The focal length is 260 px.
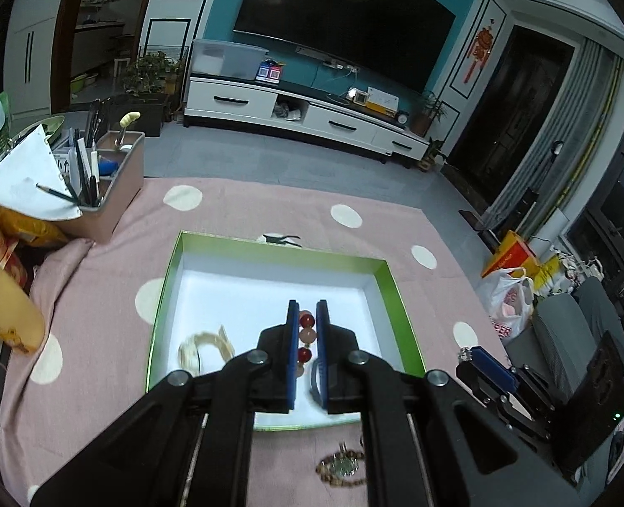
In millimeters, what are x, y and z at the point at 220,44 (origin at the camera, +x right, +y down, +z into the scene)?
(-554, -1266, 1106)

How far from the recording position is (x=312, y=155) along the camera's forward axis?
174.0cm

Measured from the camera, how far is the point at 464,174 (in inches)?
99.12

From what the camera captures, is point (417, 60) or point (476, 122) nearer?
point (417, 60)

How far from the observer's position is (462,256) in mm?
1525

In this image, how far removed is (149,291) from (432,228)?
65.4 centimetres

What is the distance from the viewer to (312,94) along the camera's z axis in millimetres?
1588

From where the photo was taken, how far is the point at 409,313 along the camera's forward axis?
402mm

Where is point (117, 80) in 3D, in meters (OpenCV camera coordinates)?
(-2.350, -2.061, 1.888)

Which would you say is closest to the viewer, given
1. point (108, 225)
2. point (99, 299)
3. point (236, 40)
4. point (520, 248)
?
point (99, 299)

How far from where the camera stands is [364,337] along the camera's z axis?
340 mm

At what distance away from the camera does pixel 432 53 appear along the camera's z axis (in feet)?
5.085

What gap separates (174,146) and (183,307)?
1.383m

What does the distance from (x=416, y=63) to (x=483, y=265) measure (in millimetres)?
1744

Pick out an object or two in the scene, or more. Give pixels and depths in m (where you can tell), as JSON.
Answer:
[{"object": "pen holder box", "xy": [114, 186], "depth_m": 0.273}, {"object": "plastic bag", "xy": [509, 307], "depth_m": 0.921}, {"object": "green box", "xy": [394, 278]}, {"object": "yellow cup", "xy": [5, 307]}]

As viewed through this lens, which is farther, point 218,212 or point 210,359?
point 218,212

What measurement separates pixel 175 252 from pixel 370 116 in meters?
1.910

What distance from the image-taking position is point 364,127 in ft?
5.885
